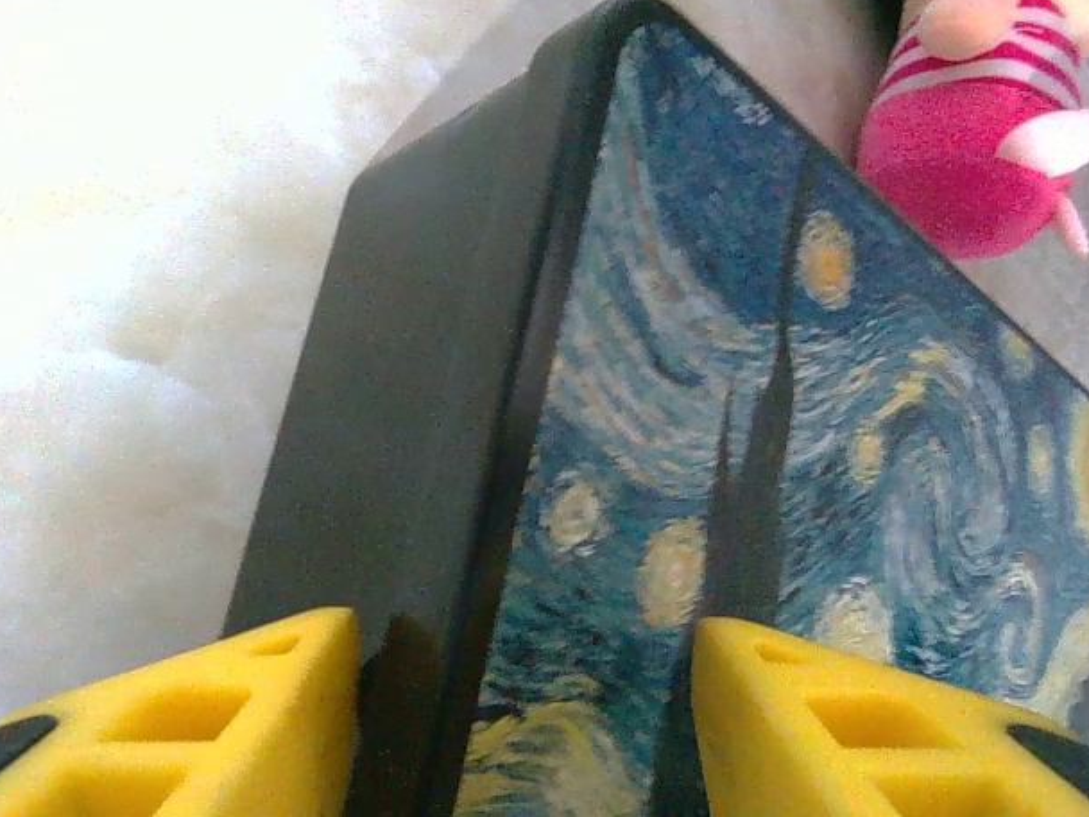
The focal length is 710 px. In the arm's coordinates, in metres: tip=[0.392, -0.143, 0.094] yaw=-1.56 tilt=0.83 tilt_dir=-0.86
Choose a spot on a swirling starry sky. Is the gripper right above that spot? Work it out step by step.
Swirling starry sky: pixel (943, 493)
Going straight down, the gripper lands at: (529, 650)
Error right in the picture ≈ 0.106 m
Error up in the picture ≈ 0.015 m
Picture right, in the arm's axes = (cos(yaw), sin(yaw)) = (cos(-1.56), sin(-1.56)) = (0.011, -1.000)
Picture up, in the arm's axes = (-sin(yaw), cos(yaw)) = (1.000, 0.011)
Move = error right × picture right + error up × picture up = 0.106 × (0.011, -1.000) + 0.015 × (1.000, 0.011) = (0.016, -0.106) m
Target = tip + move = (0.392, -0.143) + (0.016, -0.106) = (0.408, -0.249) m
Length of the move = √(0.016² + (-0.106)²) = 0.107 m
Lined up (within 0.02 m)? 0.107 ≥ 0.02, so no
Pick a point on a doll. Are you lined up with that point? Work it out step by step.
Doll: pixel (978, 131)
Going straight down, the gripper lands at: (529, 650)
Error right in the picture ≈ 0.206 m
Error up in the picture ≈ 0.130 m
Picture right, in the arm's axes = (cos(yaw), sin(yaw)) = (cos(-1.56), sin(-1.56)) = (0.011, -1.000)
Picture up, in the arm's axes = (-sin(yaw), cos(yaw)) = (1.000, 0.011)
Move = error right × picture right + error up × picture up = 0.206 × (0.011, -1.000) + 0.130 × (1.000, 0.011) = (0.132, -0.205) m
Target = tip + move = (0.392, -0.143) + (0.132, -0.205) = (0.524, -0.348) m
Length of the move = √(0.132² + (-0.205)²) = 0.244 m
Lined up (within 0.02 m)? 0.244 ≥ 0.02, so no
